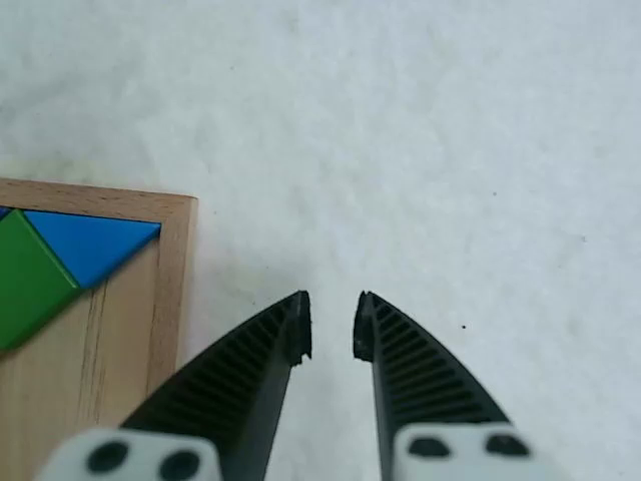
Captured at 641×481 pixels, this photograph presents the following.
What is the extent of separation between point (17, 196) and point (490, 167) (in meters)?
0.162

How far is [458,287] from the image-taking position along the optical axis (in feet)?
0.519

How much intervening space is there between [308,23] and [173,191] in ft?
0.252

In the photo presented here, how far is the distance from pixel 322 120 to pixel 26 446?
15.5 centimetres

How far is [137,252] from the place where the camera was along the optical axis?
15.6 centimetres

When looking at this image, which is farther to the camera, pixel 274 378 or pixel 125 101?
pixel 125 101

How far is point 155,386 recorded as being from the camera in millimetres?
155

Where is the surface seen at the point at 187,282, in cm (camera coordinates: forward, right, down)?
(15.7, -5.0, 1.4)

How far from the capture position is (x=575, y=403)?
0.156 meters

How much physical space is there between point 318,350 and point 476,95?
105 millimetres

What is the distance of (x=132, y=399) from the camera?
0.515ft

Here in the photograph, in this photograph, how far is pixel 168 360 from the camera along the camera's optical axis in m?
0.155

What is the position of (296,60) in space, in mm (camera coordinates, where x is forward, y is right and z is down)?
(161, -13, -64)

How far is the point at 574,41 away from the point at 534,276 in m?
0.084

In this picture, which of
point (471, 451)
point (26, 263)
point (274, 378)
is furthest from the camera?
point (26, 263)

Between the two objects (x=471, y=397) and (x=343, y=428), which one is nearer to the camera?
(x=471, y=397)

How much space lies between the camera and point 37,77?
0.162 meters

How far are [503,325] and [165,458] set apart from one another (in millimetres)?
122

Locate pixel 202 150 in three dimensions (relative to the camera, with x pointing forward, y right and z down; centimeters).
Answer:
(16.1, -4.6, -3.2)

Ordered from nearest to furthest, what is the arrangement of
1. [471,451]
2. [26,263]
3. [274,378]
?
[471,451] → [274,378] → [26,263]

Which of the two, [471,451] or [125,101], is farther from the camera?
[125,101]

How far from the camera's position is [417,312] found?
15.8 cm

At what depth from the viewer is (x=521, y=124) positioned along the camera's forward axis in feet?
0.522
